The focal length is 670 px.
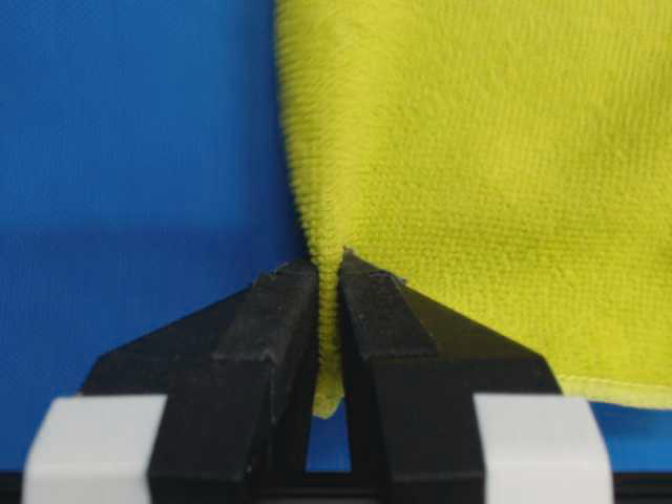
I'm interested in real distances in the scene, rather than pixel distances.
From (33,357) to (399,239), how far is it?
3.05 inches

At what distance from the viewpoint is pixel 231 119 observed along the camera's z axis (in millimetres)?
128

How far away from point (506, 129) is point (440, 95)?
0.01 metres

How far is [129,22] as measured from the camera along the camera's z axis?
126 millimetres

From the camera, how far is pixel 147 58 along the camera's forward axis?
0.13 meters

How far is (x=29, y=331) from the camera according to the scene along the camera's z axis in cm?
13.4

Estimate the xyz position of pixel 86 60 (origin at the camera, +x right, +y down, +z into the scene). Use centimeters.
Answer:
(-4.5, -3.5, 12.6)

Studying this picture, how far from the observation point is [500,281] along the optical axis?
13.2 cm

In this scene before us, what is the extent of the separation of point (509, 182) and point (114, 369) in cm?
8.6

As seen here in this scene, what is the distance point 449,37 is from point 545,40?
0.063 feet

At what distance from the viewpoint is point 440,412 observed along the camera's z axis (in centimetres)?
6.8

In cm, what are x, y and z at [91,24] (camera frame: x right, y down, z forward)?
(-4.4, -4.2, 12.5)

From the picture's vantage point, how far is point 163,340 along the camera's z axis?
0.08 meters

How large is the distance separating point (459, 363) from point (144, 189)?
7.7cm

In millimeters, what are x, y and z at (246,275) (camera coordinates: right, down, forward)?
(-15, 6, 133)

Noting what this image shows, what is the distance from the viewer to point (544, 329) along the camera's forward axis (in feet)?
0.43

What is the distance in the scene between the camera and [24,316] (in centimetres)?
13.3

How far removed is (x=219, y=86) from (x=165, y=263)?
0.118 ft
